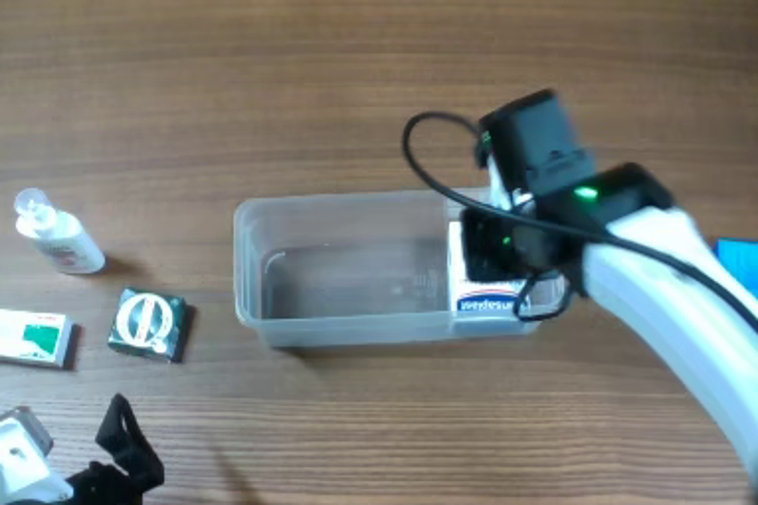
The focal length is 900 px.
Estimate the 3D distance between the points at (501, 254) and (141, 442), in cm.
34.0
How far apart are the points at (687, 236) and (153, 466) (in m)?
0.45
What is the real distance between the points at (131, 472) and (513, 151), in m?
0.39
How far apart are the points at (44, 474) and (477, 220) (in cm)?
40.5
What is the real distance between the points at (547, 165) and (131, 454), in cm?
38.9
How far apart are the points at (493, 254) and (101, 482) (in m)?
0.36
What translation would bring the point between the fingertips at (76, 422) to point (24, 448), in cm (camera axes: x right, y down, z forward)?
-4.3, 2.2, -0.7
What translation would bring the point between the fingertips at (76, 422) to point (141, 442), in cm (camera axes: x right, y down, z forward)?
6.5, 1.4, -3.1
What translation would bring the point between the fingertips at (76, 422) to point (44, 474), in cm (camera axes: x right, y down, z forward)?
0.0, 3.3, -7.8
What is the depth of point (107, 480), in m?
0.70
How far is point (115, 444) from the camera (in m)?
0.72
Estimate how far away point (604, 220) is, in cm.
56.3
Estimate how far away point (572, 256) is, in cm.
59.1
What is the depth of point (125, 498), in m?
0.72
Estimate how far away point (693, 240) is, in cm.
54.3
